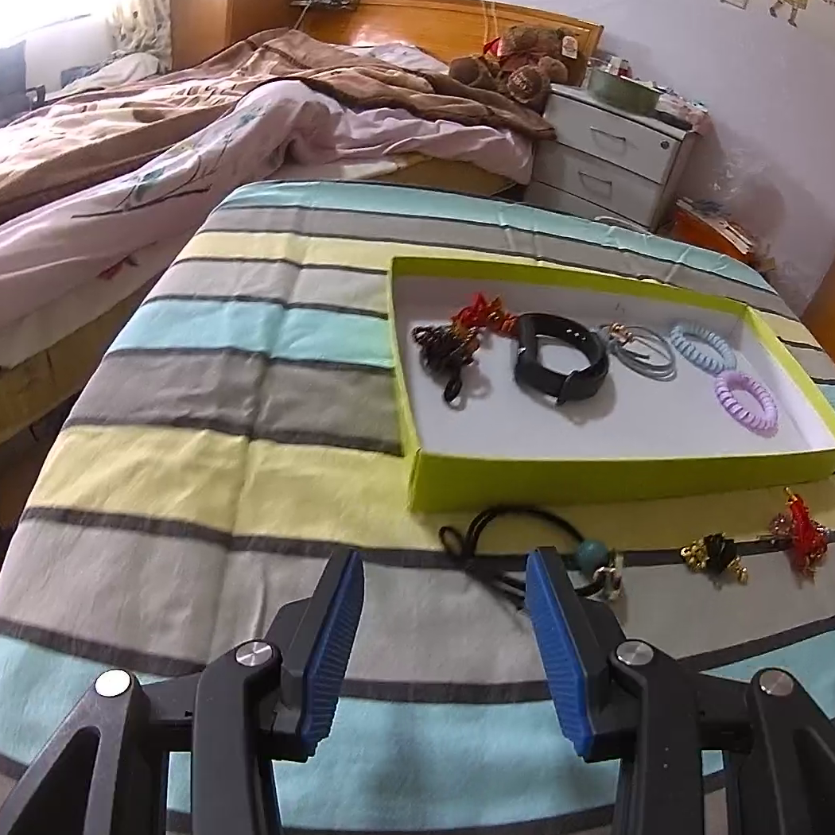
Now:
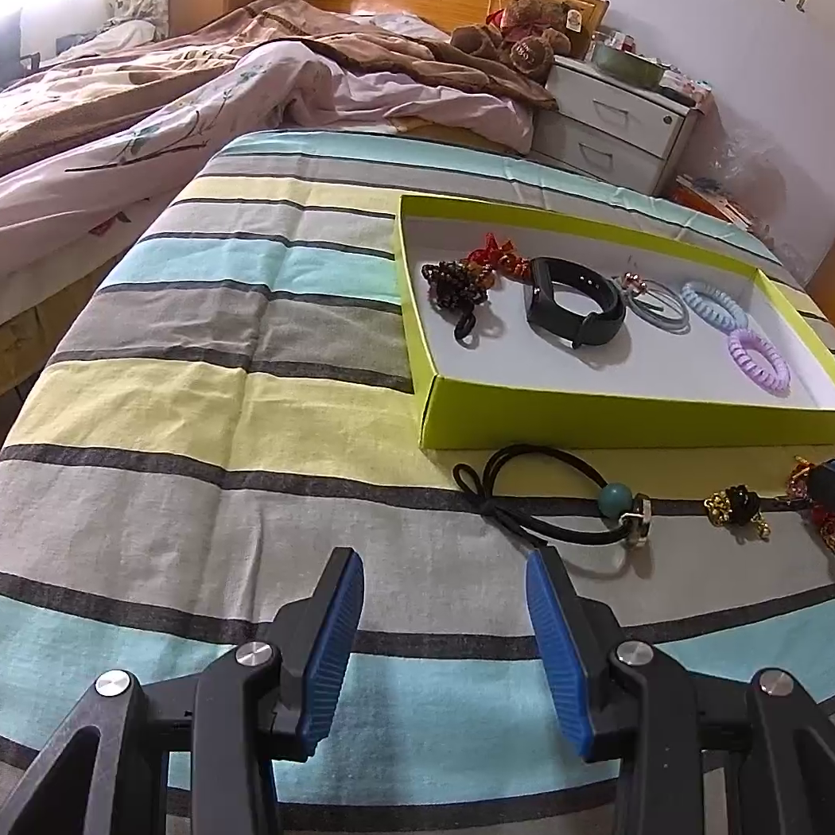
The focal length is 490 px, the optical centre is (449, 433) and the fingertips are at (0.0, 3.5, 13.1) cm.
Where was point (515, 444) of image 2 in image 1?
[498, 504]
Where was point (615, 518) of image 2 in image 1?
[591, 572]
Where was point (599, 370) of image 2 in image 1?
[581, 426]
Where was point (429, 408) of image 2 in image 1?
[415, 475]
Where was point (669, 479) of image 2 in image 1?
[649, 528]
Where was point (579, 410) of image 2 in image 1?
[558, 472]
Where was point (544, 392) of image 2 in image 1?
[522, 460]
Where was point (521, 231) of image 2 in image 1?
[509, 286]
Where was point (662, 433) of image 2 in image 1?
[639, 488]
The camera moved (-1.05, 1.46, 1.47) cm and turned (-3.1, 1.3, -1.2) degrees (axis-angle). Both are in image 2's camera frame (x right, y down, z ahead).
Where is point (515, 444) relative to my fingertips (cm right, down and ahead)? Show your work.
Match in image 1: (498, 504)
Lens distortion: small
With the camera's turn undone = (498, 504) rotated by (3.1, -1.3, 1.2) degrees = (485, 478)
Disparity in y = 478 - 444 = 34 px
Pixels from centre = 478 - 433 = 45 px
Depth = (focal length * move down - pixels from centre * move ahead) / disparity = (490 * 1.46 - 45 * 1.47) / 34 = (715.4 - 66.15) / 34 = 649.25 / 34 = 19.1 cm
Right of the camera = (x - centre x) * depth / focal length = (515 - 449) * 19.1 / 490 = 2.6 cm
Down from the camera = (y - centre y) * depth / focal length = (444 - 433) * 19.1 / 490 = 0.4 cm
From the fingertips = (right, down, depth) - fingertips = (2.6, 0.4, 19.1) - (0.0, 3.5, 13.1) = (2.6, -3.1, 6.0) cm
Would the fingertips close on that exact spot? no
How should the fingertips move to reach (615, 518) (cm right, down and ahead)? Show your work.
Match in image 1: (591, 572)
Lens distortion: small
With the camera's turn undone = (591, 572) rotated by (3.1, -1.3, 1.2) degrees = (575, 546)
Disparity in x = 575 - 615 = -40 px
Pixels from centre = 575 - 449 = 126 px
Depth = (focal length * move right - pixels from centre * move ahead) / disparity = (490 * (-1.05) - 126 * 1.47) / (-40) = (-514.5 - 185.22) / (-40) = -699.72 / (-40) = 17.5 cm
Right of the camera ≈ 6.3 cm
Down from the camera ≈ 3.2 cm
From the fingertips = (right, down, depth) - fingertips = (6.3, 3.2, 17.5) - (0.0, 3.5, 13.1) = (6.3, -0.3, 4.4) cm
Would the fingertips close on that exact spot? no
